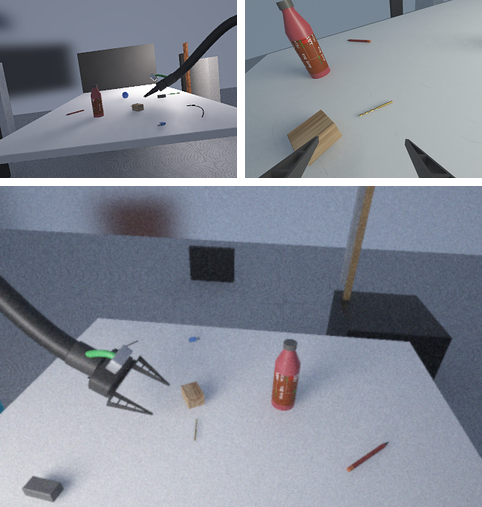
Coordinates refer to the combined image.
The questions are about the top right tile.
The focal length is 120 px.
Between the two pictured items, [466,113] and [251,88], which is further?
[251,88]

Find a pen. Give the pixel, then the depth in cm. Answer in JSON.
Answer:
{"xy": [359, 40], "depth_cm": 48.1}

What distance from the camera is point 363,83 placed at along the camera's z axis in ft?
0.892

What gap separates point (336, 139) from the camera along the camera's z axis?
0.175 metres

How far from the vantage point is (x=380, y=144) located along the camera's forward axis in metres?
0.160

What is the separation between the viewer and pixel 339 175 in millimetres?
143

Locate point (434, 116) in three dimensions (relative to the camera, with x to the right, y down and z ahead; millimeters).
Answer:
(101, 38, 174)

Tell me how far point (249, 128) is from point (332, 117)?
17.2 cm

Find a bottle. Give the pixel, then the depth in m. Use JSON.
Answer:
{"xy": [303, 40], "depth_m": 0.273}

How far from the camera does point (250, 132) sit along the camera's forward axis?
231 mm

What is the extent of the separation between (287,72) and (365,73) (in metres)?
0.289

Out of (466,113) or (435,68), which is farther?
(435,68)

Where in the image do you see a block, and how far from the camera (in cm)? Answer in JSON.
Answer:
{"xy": [313, 129], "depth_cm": 16.0}

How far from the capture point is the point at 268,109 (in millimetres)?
275

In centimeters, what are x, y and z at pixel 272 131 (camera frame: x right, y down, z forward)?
(-16.3, 7.7, 22.0)

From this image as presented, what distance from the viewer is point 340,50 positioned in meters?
0.467

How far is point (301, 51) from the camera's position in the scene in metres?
0.286

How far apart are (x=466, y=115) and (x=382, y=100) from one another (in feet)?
0.387

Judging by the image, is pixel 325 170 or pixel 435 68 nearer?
pixel 325 170

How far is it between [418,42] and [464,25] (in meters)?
0.166
